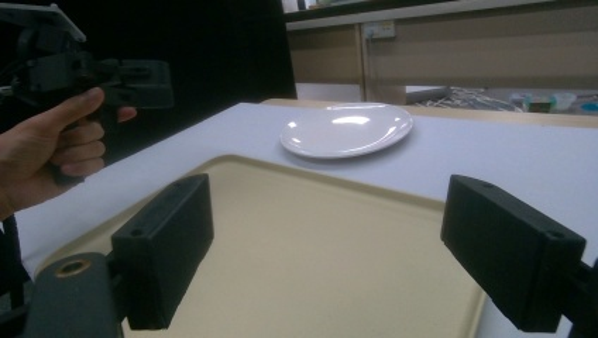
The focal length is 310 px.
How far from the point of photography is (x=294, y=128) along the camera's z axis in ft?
1.63

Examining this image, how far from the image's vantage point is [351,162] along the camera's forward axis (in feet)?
1.29

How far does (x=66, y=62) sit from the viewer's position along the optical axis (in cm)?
25.6

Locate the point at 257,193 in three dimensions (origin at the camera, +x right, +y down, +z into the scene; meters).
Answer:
(-0.048, 0.029, 0.362)

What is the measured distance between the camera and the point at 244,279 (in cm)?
26.2

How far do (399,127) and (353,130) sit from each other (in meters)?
0.07

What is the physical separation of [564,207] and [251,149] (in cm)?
37.4

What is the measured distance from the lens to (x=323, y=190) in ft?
1.13

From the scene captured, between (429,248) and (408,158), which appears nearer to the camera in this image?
(429,248)

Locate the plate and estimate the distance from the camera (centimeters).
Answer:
(344, 130), 46.1 centimeters

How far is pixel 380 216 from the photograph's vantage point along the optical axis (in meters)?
0.30

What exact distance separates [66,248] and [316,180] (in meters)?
0.28

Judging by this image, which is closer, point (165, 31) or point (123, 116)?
point (123, 116)

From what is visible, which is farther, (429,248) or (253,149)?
(253,149)

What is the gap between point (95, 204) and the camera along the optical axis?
0.41 meters

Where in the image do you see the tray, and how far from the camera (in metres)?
[318,245], 0.282 metres

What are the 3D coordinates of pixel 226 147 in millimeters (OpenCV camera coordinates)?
(-117, -35, 499)

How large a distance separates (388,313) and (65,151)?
1.037 feet

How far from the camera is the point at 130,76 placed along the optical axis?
0.953ft
